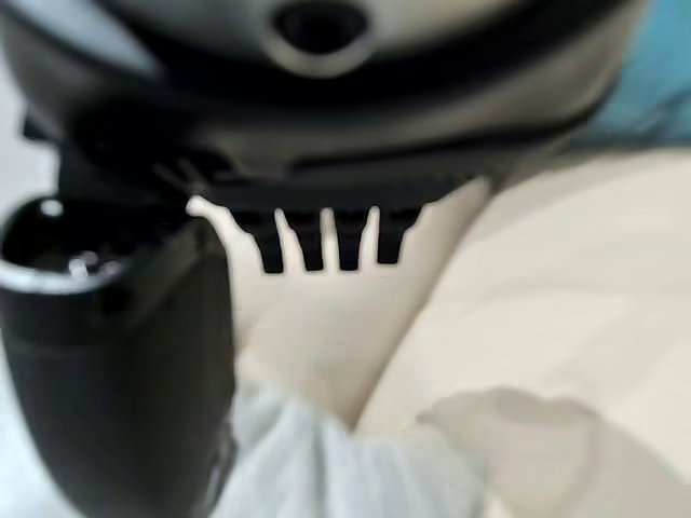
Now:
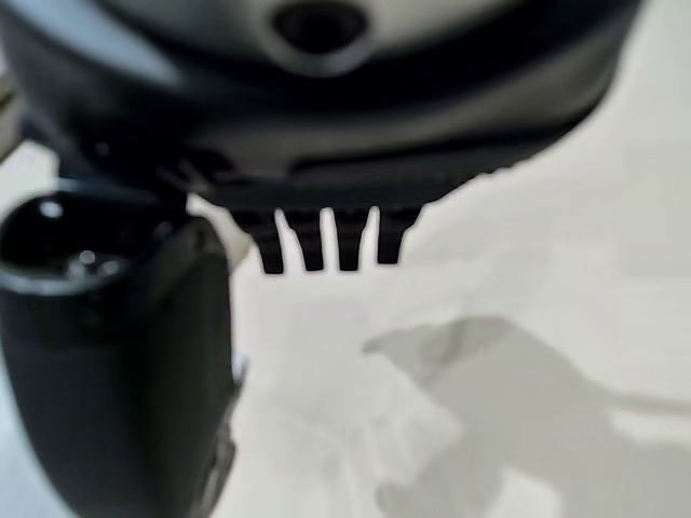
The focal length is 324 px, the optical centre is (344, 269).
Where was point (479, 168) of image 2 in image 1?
on the gripper
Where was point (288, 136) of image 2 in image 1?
on the gripper
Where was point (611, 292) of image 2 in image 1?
out of view
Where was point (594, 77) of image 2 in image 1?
on the gripper
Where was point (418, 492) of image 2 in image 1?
out of view
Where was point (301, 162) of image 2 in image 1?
on the gripper
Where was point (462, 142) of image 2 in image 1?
on the gripper
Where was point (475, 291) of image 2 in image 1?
out of view
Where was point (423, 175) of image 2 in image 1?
on the gripper
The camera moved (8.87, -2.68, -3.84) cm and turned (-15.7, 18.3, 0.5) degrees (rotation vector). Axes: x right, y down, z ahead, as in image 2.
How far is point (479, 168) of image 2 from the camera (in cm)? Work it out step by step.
Match in image 1: it moves with the camera, so can't triangulate
Estimated depth: about 6.8 cm
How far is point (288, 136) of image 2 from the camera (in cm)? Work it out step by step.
Match in image 1: it moves with the camera, so can't triangulate
Estimated depth: about 5.8 cm
